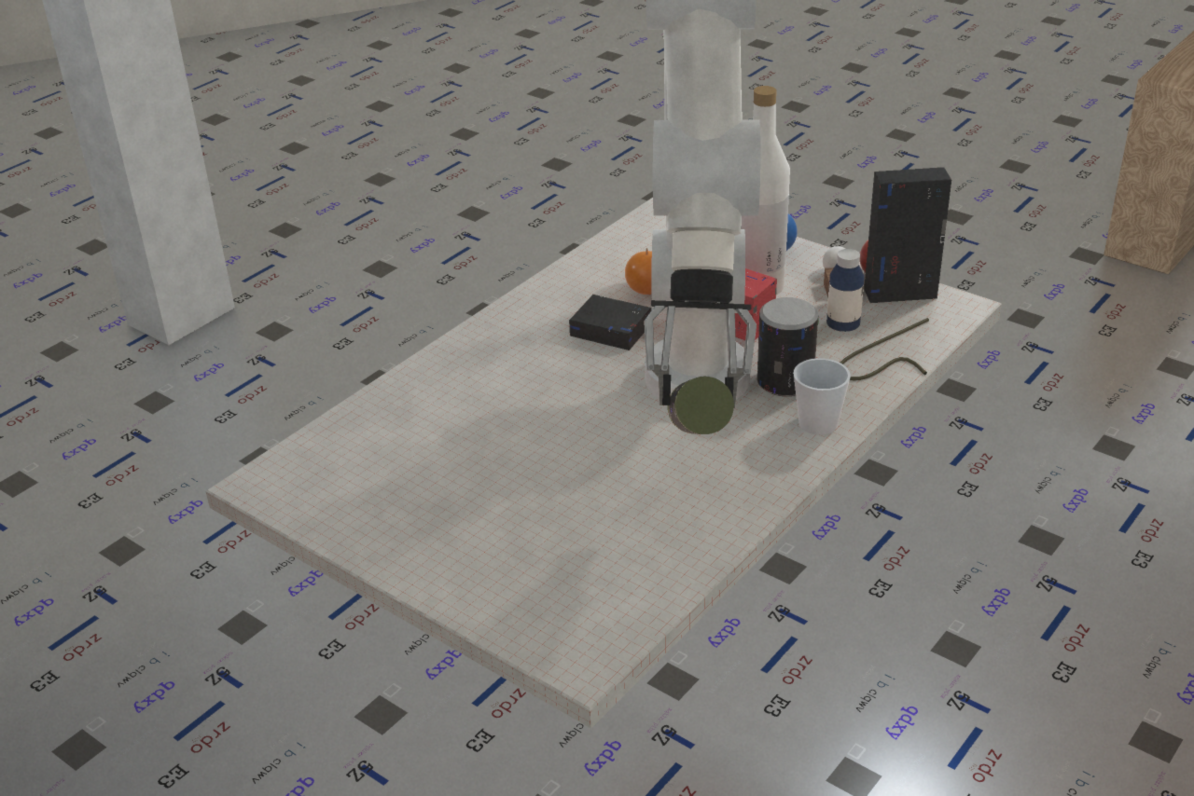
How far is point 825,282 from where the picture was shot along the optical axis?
2079 mm

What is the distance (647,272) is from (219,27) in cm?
337.7

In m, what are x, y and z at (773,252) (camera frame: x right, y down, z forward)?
(0.247, -0.204, 2.026)

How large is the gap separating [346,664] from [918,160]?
2279mm

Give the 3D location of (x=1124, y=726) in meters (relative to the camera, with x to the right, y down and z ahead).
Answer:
(0.853, 0.532, 2.342)

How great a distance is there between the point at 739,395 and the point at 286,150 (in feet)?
8.702

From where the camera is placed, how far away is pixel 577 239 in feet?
12.144

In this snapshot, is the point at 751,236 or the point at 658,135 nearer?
the point at 658,135

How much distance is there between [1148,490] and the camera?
2.819m

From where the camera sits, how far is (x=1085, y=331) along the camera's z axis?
3280mm

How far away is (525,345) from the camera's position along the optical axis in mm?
1988

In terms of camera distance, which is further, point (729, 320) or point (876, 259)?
point (876, 259)

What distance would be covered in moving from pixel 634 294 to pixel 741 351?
25.1cm

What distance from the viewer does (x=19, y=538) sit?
2.814 metres

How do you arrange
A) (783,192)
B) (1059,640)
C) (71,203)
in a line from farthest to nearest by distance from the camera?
(71,203) > (1059,640) > (783,192)

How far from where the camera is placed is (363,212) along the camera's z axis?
3854 mm

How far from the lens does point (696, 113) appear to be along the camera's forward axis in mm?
1528
